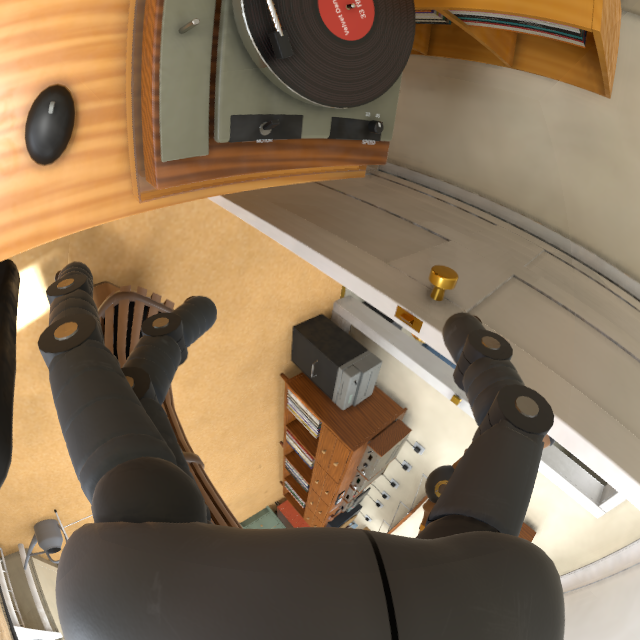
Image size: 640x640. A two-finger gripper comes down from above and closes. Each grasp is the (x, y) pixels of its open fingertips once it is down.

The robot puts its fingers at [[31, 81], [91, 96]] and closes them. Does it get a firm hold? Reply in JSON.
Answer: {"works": false, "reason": "slips"}

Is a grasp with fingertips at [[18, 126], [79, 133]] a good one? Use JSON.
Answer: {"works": true}

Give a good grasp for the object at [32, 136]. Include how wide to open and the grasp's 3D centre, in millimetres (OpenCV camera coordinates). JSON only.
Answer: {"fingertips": [[19, 125], [82, 126]], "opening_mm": 86, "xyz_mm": [-321, -232, 240]}

